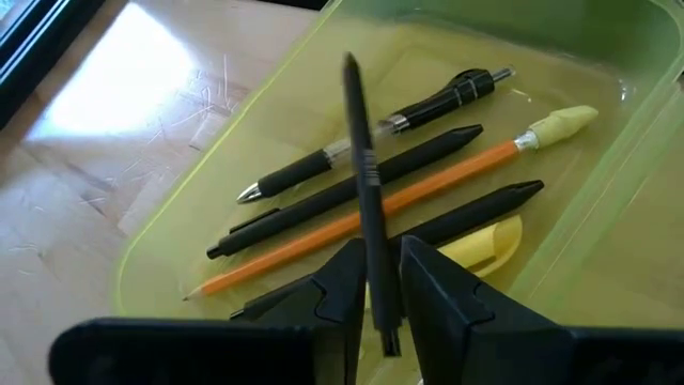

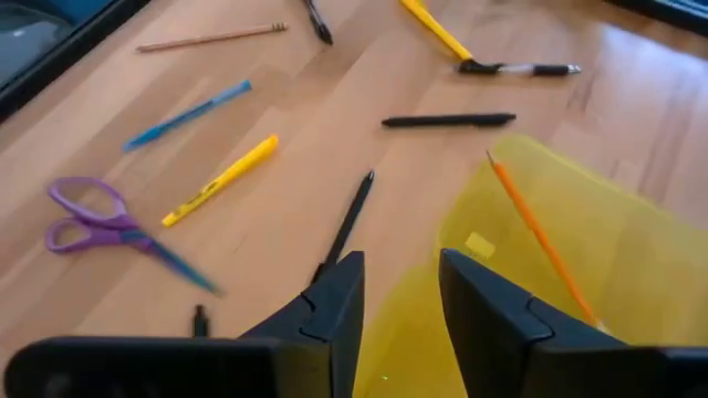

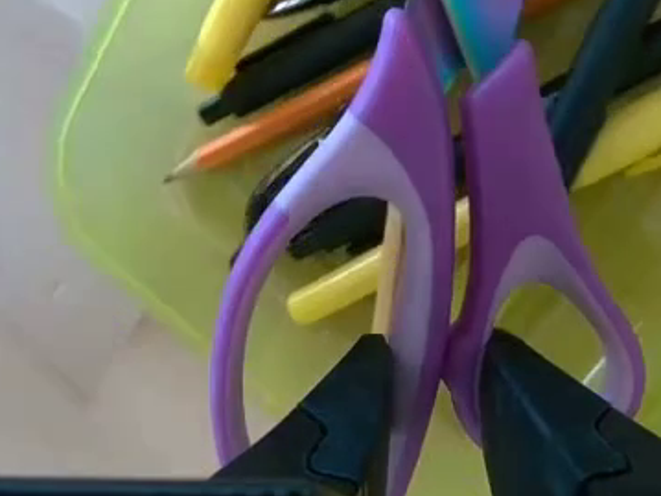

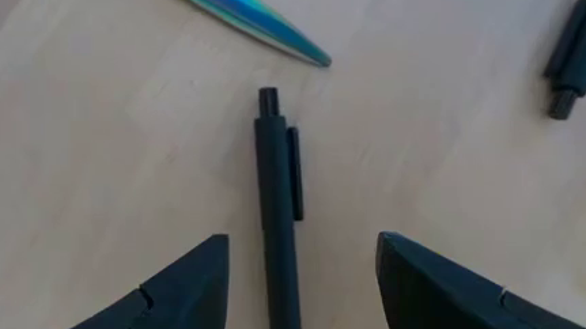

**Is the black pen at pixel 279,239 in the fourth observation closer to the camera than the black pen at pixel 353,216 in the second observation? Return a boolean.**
true

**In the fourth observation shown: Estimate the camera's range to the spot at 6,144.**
approximately 12.8 cm

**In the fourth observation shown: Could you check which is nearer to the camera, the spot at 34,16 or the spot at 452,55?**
the spot at 34,16

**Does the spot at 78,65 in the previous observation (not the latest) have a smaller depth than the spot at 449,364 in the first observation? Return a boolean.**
false

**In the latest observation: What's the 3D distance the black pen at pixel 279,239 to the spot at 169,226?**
approximately 3.5 cm

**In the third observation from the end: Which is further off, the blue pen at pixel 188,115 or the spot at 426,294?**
the blue pen at pixel 188,115

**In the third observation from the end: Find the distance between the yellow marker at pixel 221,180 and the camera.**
approximately 35.4 cm

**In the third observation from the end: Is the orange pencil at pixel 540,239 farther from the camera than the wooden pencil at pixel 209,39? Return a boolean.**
false

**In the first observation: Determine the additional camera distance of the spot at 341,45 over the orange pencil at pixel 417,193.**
approximately 4.9 cm

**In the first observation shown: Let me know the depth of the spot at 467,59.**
approximately 16.9 cm

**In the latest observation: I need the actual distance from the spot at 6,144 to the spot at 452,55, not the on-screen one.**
approximately 14.7 cm

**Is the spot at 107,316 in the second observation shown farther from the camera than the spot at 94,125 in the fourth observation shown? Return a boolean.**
true

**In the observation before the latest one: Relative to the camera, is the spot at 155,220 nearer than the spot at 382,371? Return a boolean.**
false

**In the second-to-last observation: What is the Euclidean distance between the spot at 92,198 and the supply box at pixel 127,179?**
approximately 1.3 cm

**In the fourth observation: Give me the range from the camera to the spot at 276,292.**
approximately 13.6 cm

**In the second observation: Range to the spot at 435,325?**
approximately 30.9 cm

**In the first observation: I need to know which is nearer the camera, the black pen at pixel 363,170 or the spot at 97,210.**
the black pen at pixel 363,170

